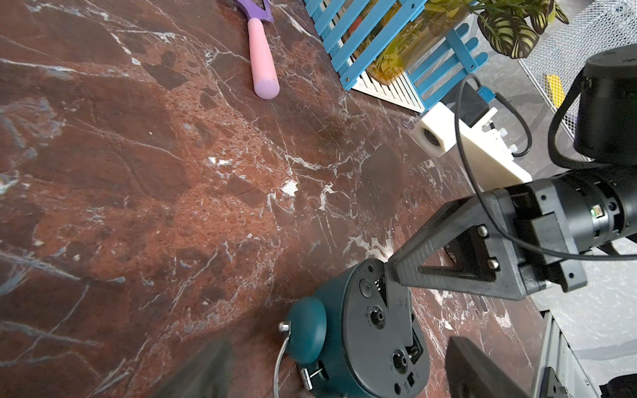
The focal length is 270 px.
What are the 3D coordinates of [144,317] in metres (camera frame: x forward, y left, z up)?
(0.147, 0.091, -0.059)

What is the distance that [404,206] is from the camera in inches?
14.90

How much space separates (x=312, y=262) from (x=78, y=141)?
6.70 inches

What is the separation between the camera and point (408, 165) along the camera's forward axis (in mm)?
455

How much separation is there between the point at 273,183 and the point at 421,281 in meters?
0.145

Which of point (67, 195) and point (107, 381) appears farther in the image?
point (67, 195)

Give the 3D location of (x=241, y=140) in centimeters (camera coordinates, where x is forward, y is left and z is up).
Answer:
(24.4, 6.8, 4.9)

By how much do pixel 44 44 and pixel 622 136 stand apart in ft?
1.193

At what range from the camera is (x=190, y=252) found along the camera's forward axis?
17.6cm

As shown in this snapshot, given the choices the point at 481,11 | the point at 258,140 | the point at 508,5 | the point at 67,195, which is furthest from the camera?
the point at 481,11

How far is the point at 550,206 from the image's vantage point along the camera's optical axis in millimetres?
148

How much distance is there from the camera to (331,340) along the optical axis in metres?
0.158

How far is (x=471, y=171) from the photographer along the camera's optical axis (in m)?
0.187

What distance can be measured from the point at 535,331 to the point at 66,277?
676mm

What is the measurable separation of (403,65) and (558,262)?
448 millimetres

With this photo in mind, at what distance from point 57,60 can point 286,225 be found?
179 millimetres

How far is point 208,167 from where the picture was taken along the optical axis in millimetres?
211

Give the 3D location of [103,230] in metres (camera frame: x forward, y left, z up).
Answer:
(0.154, 0.116, -0.016)

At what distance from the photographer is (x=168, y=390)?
0.072 m

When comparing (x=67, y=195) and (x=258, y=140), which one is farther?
(x=258, y=140)

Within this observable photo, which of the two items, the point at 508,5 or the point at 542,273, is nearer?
the point at 542,273

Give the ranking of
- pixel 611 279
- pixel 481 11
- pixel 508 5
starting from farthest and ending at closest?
1. pixel 611 279
2. pixel 481 11
3. pixel 508 5

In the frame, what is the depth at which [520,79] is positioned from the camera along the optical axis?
613 mm
